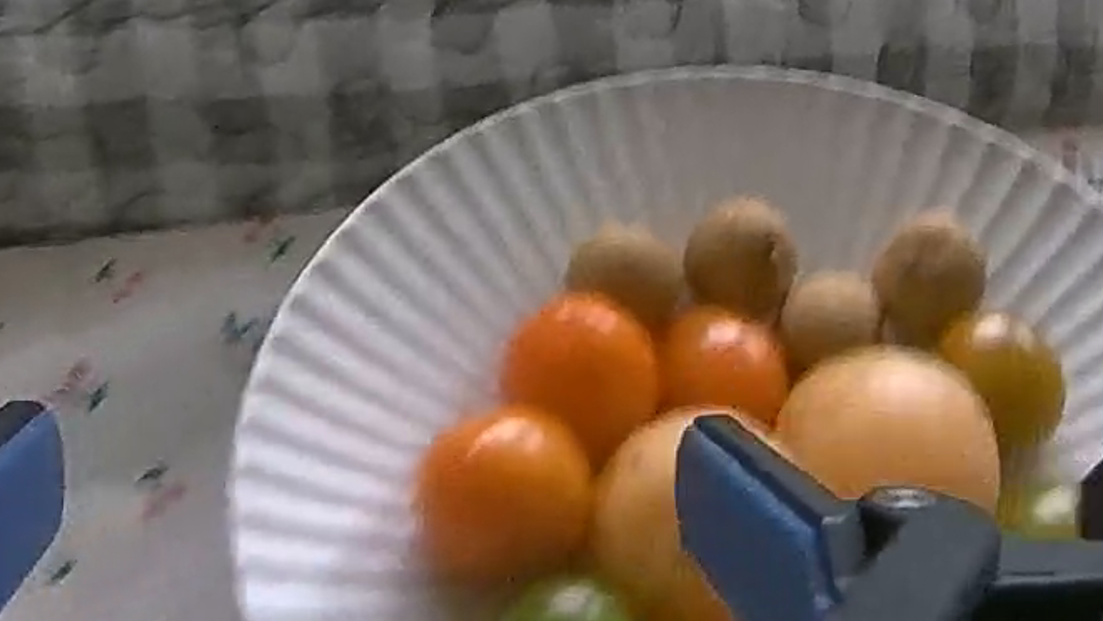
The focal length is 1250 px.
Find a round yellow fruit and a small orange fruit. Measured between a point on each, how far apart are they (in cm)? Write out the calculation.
Round yellow fruit: at (866, 421), depth ~ 21.4 cm
Small orange fruit: at (504, 481), depth ~ 21.3 cm
Gap across the image ~ 6.9 cm
Depth gap = 21.4 - 21.3 = 0.1 cm
Straight-line distance = sqrt(gap across the image**2 + depth gap**2) = sqrt(6.9**2 + 0.1**2) = 6.9 cm
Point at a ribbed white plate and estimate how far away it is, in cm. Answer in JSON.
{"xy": [384, 346], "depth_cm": 25.5}
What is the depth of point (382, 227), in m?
0.270
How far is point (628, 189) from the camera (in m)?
0.286
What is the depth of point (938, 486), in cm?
20.6
